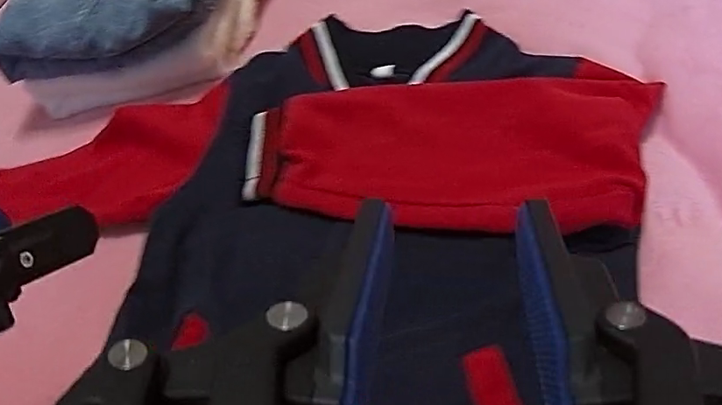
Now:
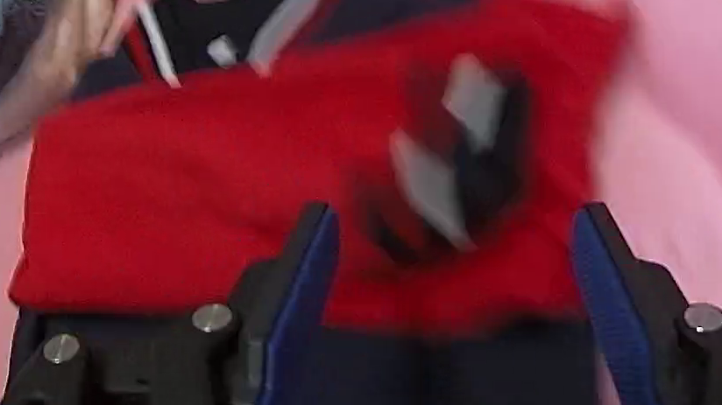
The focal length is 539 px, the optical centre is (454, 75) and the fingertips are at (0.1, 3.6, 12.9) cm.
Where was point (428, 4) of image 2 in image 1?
[536, 67]
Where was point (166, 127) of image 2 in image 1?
[341, 118]
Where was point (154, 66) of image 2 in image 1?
[324, 71]
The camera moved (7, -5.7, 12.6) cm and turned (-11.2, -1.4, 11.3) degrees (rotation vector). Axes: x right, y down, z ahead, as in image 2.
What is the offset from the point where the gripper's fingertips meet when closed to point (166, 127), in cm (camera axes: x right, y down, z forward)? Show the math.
Same point in image 1: (341, 118)
Lens distortion: too large to triangulate
Estimated depth ≈ 22.9 cm
Right of the camera ≈ -13.7 cm
Down from the camera ≈ 2.5 cm
Offset = (right, down, depth) - fingertips = (-13.7, 2.5, 22.9) - (0.1, 3.6, 12.9) = (-13.8, -1.1, 10.0) cm
If I closed now, would that point be between the fingertips? no
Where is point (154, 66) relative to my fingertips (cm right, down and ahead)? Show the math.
Same point in image 1: (324, 71)
Lens distortion: too large to triangulate
Estimated depth ≈ 26.5 cm
Right of the camera ≈ -16.6 cm
Down from the camera ≈ -0.5 cm
Offset = (right, down, depth) - fingertips = (-16.6, -0.5, 26.5) - (0.1, 3.6, 12.9) = (-16.7, -4.1, 13.6) cm
If I closed now, would that point be between the fingertips? no
